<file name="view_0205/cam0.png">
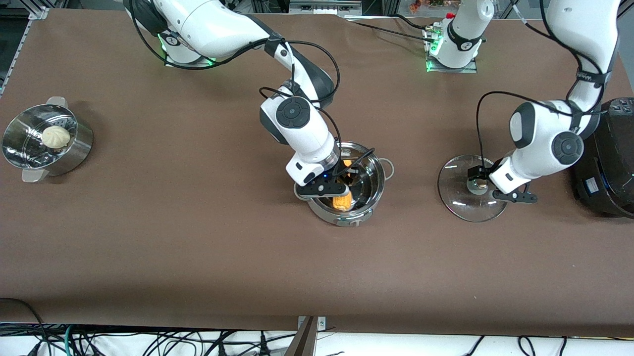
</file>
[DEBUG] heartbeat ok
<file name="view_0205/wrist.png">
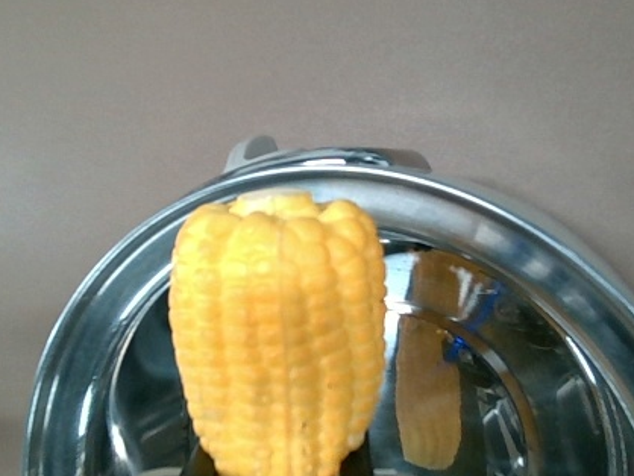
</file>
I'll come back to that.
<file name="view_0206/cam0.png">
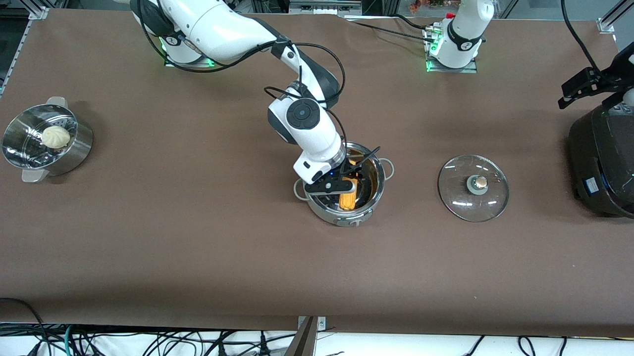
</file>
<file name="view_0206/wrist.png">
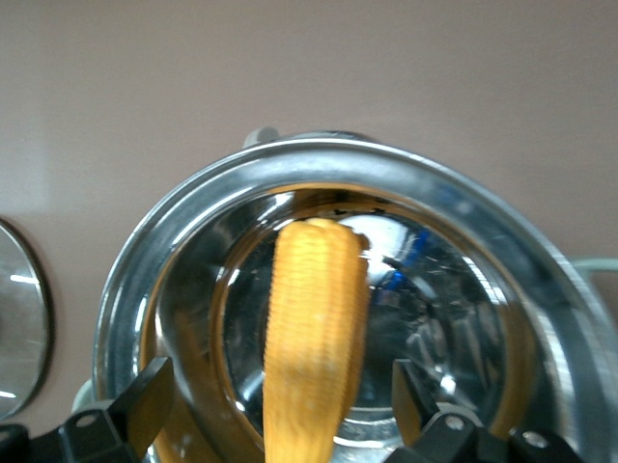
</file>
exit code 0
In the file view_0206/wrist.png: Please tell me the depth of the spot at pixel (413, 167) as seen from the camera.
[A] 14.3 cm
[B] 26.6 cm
A
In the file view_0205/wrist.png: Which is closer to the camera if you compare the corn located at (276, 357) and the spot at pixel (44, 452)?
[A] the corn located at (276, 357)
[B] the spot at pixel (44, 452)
A
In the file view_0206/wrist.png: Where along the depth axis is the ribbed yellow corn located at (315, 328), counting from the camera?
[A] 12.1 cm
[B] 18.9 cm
B
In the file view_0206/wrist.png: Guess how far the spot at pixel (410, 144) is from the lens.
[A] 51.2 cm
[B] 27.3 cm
B
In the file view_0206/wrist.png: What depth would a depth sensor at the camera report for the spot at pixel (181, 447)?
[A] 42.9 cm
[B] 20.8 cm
B
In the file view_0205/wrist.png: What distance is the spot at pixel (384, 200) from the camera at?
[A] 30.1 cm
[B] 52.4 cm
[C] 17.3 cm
C
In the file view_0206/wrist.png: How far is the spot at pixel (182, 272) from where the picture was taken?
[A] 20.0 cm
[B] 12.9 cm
A
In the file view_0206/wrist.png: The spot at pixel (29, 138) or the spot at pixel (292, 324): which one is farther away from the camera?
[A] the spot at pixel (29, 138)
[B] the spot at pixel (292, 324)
A
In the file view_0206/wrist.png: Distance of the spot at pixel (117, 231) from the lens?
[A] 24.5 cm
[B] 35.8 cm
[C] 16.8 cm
B
